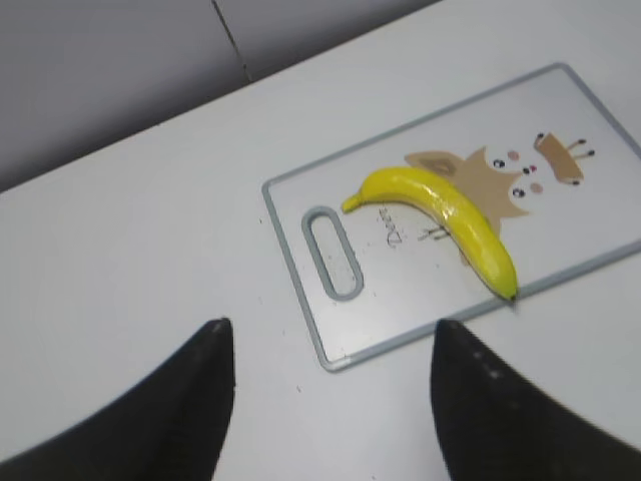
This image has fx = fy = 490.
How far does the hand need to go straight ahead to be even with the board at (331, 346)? 10.9 in.
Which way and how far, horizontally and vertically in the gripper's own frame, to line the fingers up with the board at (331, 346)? Right 0.2 in / down 7.6 in.
